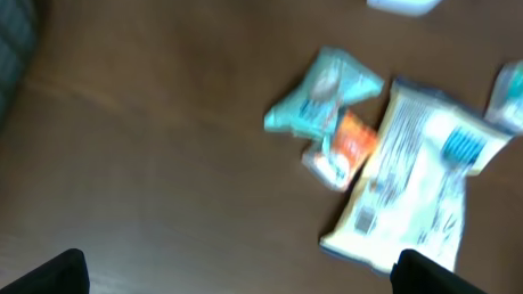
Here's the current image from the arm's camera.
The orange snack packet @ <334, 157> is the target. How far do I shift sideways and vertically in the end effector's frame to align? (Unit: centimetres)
10.4 cm to the right / 11.9 cm down.
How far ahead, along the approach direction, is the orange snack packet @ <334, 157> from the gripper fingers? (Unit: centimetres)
27.8 cm.
